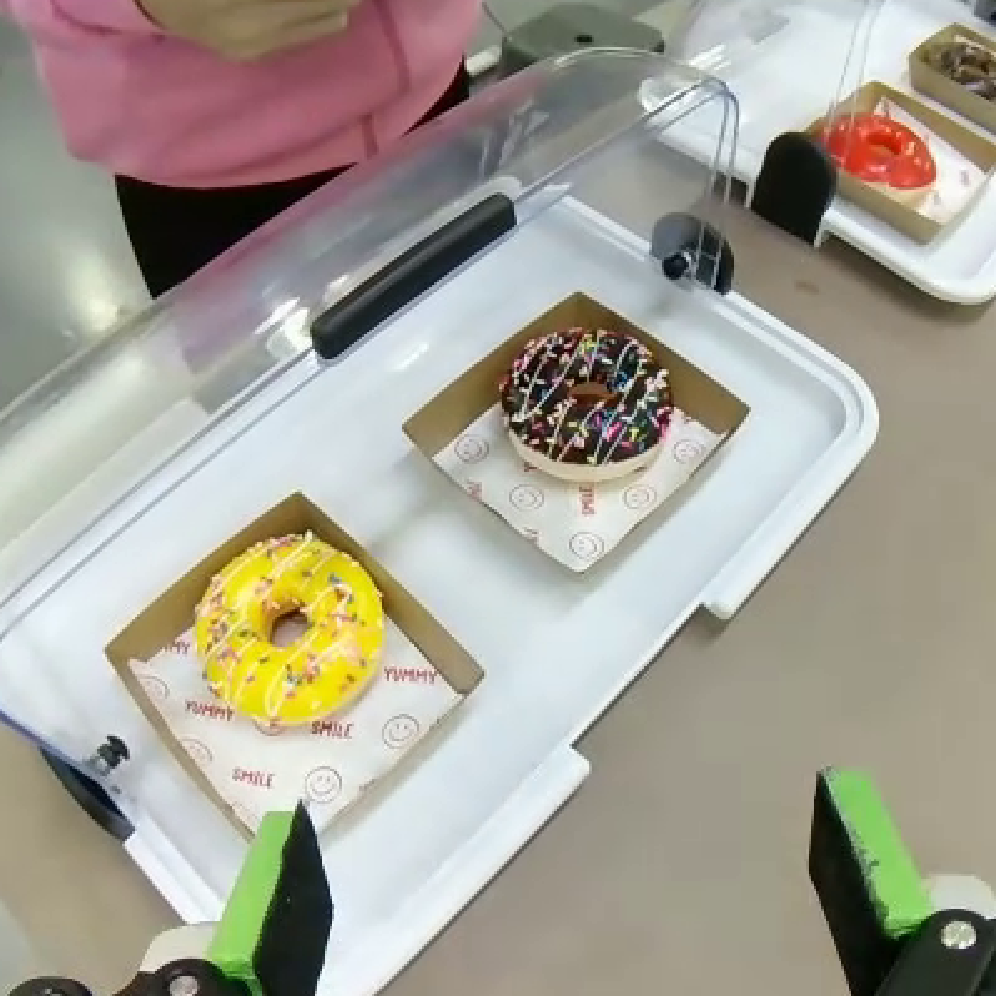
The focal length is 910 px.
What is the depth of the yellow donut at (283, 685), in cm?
43.6
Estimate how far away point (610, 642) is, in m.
0.443
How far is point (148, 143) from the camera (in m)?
0.557
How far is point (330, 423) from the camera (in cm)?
50.6
